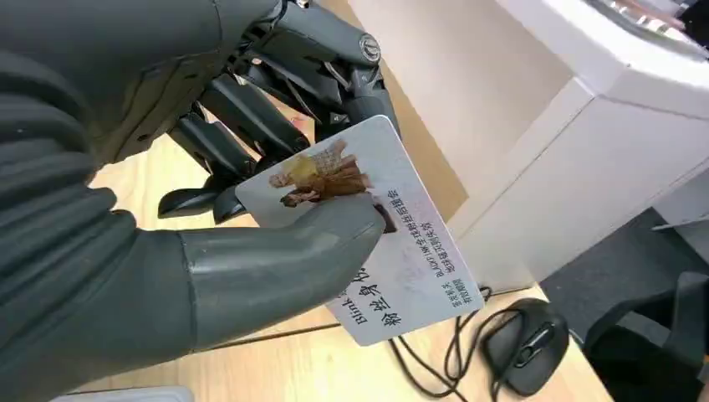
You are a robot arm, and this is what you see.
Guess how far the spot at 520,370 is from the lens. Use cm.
It's roughly 30.0 centimetres from the lens.
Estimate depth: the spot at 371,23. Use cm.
Its depth is about 61.1 centimetres.
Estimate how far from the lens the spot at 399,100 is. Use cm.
The depth is 54.9 centimetres.
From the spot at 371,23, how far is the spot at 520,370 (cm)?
It comes to 55.7 centimetres.
